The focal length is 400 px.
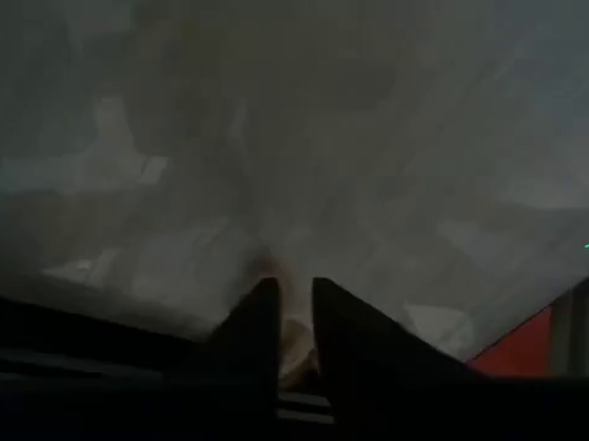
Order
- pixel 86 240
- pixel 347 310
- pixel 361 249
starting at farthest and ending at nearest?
pixel 361 249, pixel 86 240, pixel 347 310

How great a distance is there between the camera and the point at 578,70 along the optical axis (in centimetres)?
13.2

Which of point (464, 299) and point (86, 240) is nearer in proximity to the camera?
point (86, 240)

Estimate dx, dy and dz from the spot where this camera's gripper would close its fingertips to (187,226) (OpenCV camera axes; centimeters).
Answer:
(-3.7, -1.8, 2.1)

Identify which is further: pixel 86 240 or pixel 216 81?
pixel 86 240

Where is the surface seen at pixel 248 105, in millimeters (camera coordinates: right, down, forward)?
(-13, -32, 110)

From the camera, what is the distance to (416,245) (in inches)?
6.64

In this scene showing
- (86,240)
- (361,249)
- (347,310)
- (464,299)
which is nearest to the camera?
(347,310)

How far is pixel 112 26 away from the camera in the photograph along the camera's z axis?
0.088 metres

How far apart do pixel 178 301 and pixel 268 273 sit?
36 mm

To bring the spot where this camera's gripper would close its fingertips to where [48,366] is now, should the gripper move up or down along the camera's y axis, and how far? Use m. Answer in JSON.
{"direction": "down", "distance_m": 0.026}

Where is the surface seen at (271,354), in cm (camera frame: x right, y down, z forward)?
(-0.4, 2.2, 6.4)

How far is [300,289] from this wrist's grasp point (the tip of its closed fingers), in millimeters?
56

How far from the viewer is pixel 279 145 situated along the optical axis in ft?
0.395

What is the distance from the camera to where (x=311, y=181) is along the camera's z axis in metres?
0.133

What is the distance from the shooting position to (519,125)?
5.54 inches

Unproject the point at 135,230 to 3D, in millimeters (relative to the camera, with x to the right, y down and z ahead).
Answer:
(-52, 3, 127)

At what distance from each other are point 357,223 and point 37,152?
0.107 m

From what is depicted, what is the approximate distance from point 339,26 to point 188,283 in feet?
0.327

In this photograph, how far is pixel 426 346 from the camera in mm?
68

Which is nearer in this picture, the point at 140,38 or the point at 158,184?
the point at 140,38

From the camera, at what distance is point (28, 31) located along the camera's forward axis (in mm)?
84

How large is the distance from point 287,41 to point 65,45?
5.3 centimetres

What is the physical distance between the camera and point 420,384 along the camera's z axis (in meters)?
0.051

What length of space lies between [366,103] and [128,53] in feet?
0.220

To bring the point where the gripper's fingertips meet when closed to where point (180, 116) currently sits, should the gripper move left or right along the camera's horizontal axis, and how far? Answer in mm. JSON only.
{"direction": "left", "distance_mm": 32}
